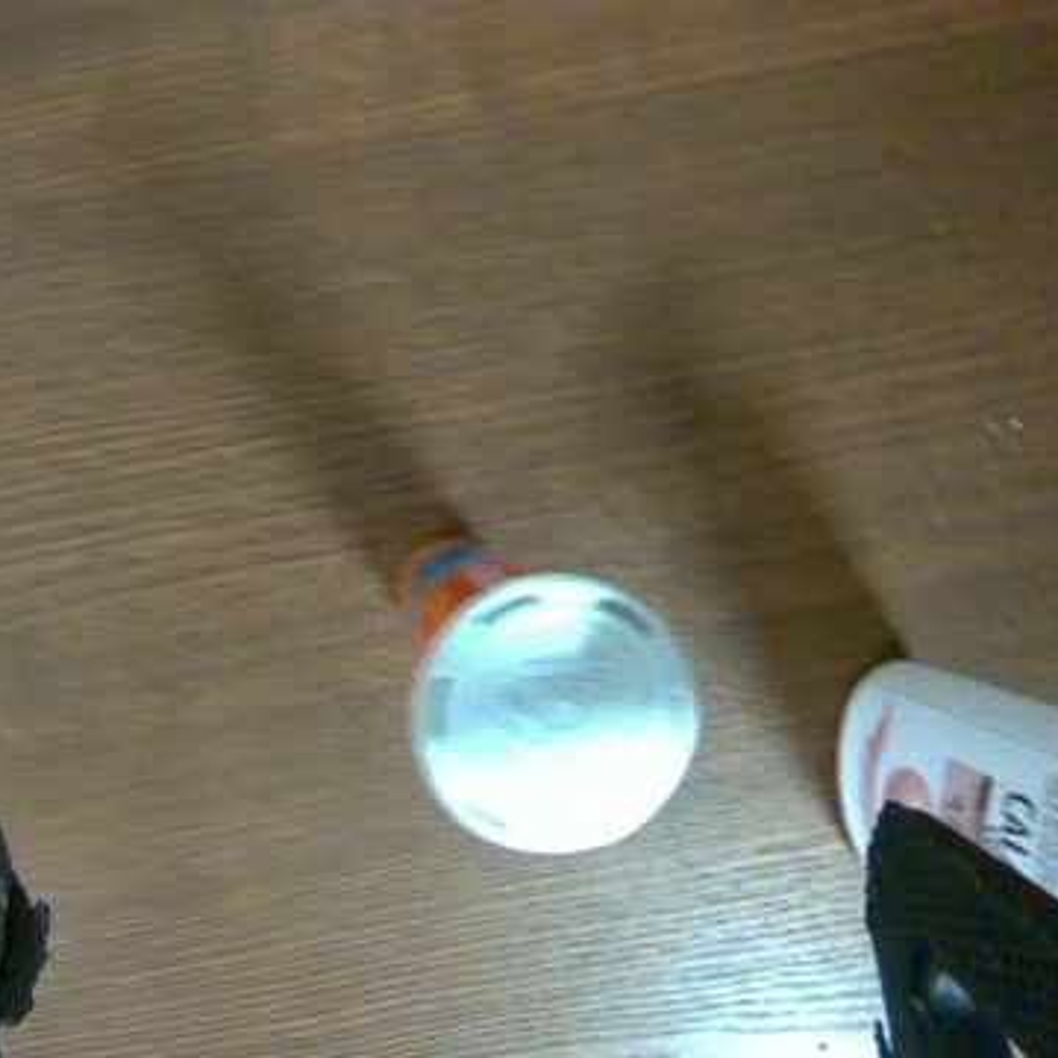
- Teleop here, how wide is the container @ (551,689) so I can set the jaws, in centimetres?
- 3.4 cm.
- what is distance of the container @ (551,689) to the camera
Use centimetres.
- 11.4 cm.
